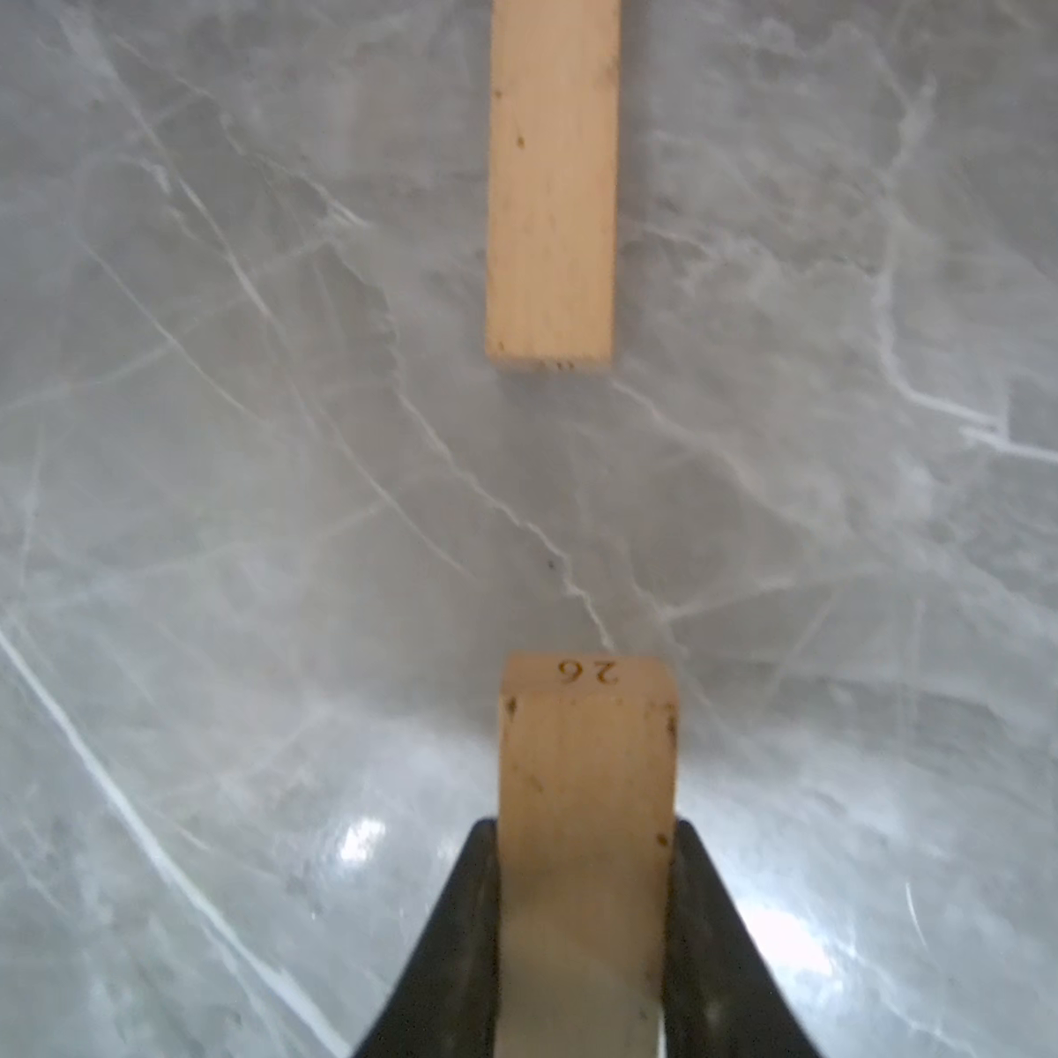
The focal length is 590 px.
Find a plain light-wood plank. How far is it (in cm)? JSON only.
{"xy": [555, 38], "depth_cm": 11.1}
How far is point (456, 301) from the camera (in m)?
0.129
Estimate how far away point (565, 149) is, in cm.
11.1
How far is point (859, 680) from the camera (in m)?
0.126
